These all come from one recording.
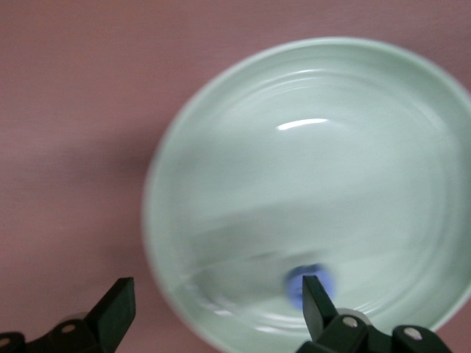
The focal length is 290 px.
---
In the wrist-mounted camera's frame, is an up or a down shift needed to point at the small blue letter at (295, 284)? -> down
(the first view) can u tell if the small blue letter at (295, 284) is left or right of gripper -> right
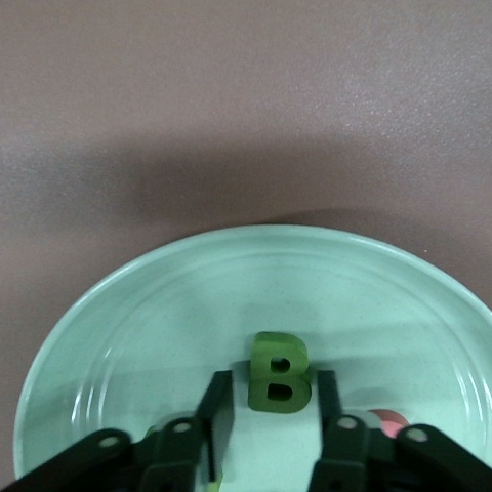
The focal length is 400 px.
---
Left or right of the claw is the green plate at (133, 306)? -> left
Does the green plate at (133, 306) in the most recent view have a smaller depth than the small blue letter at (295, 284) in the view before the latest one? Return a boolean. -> True
